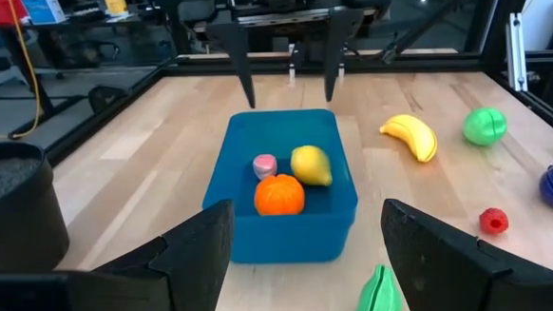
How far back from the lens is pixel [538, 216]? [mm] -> About 300mm.
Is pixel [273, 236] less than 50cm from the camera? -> Yes.
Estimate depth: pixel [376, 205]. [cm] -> About 32.9cm.
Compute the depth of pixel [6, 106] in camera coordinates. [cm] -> About 298.6cm.
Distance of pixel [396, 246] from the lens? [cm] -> About 9.2cm.
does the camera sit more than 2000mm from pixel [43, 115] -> Yes.
